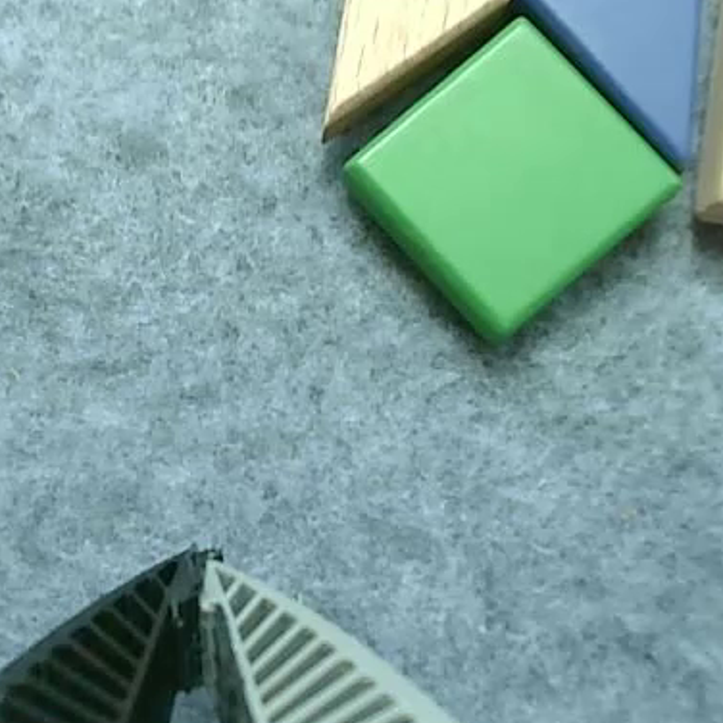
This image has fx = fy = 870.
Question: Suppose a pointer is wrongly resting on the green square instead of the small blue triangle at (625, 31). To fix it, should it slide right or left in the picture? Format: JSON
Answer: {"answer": "right"}

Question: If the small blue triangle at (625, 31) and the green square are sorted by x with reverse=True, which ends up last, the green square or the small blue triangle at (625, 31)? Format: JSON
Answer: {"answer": "the green square"}

